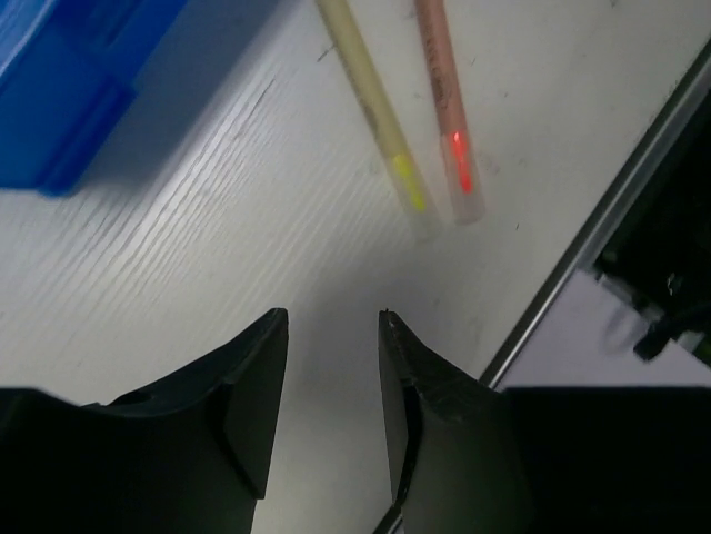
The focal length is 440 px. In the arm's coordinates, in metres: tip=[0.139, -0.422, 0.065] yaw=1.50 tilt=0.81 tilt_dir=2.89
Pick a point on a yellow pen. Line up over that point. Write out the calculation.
Yellow pen: pixel (411, 188)
Where the gripper would land: (316, 297)
Error right in the image ≈ 0.043 m
Error up in the image ≈ 0.049 m
Image right, in the arm's axes = (cos(yaw), sin(yaw)) = (cos(1.50), sin(1.50)) = (0.071, 0.997)
Image up, in the arm's axes = (-sin(yaw), cos(yaw)) = (-0.997, 0.071)
Move = error right · image right + error up · image up = 0.043 · (0.071, 0.997) + 0.049 · (-0.997, 0.071) = (-0.046, 0.046) m
Target = tip + move = (0.139, -0.422) + (-0.046, 0.046) = (0.093, -0.376) m
Distance to move = √((-0.046)² + 0.046²) = 0.065 m
Lined up before the move (within 0.02 m)? 0.065 ≥ 0.02, so no
